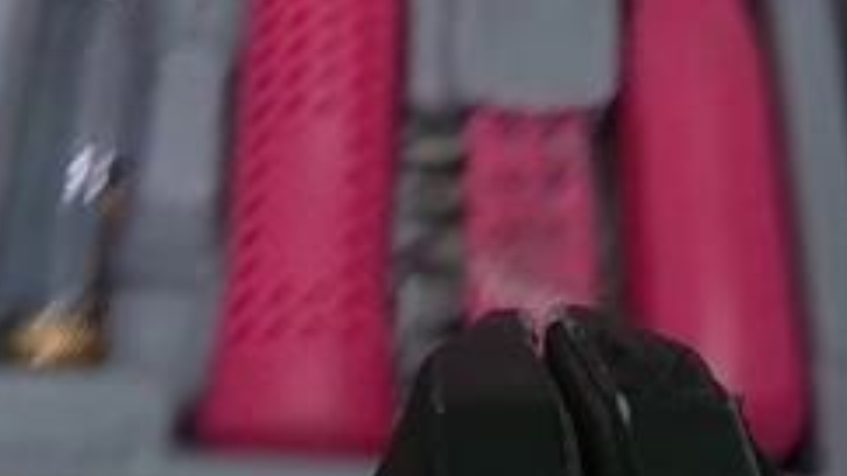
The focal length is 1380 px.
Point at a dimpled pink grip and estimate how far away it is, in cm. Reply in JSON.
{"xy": [299, 365], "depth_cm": 16.0}
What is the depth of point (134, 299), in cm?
17.2
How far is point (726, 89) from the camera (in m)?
0.18
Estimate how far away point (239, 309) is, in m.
0.17
